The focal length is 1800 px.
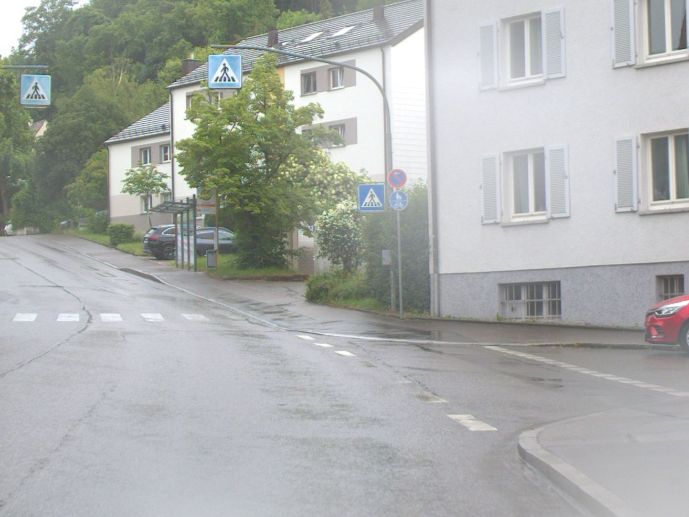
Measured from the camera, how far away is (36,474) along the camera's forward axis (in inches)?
480

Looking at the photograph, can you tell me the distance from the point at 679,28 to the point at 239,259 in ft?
129

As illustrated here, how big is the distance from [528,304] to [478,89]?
4664mm

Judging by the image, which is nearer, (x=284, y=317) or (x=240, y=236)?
(x=284, y=317)

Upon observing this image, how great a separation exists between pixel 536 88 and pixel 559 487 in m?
25.5

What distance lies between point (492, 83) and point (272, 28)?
5404mm

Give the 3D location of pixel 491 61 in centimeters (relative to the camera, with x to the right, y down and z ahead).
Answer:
(308, -409, 3756)

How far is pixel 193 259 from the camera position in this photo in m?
76.4

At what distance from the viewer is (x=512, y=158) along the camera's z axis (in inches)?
1457

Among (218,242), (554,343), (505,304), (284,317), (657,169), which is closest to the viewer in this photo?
(554,343)

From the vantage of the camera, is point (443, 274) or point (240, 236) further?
point (240, 236)

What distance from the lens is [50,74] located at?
45377 mm

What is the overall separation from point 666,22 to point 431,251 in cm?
760

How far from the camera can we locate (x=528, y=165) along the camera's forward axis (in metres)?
37.0

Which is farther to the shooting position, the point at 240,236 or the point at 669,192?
the point at 240,236

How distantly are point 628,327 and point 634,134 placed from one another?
12.1 feet

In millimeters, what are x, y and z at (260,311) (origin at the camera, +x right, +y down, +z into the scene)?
(-2010, 1255, 43017)

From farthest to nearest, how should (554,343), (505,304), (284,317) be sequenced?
(284,317), (505,304), (554,343)

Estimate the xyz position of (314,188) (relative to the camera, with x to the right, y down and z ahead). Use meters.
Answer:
(-1.11, -2.59, 66.75)

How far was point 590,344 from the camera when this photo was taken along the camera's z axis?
99.1ft

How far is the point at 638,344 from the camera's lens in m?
29.9

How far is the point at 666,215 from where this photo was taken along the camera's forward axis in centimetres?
3384

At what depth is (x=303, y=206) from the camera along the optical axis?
217 ft
